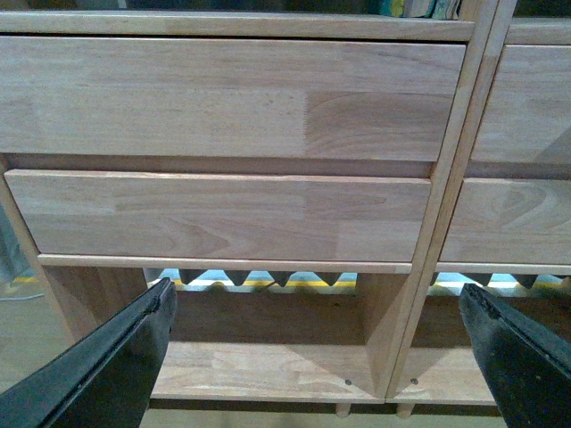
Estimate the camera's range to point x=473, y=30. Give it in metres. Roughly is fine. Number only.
0.36
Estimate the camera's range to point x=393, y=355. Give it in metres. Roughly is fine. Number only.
0.64
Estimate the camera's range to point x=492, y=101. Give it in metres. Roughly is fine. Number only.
0.39
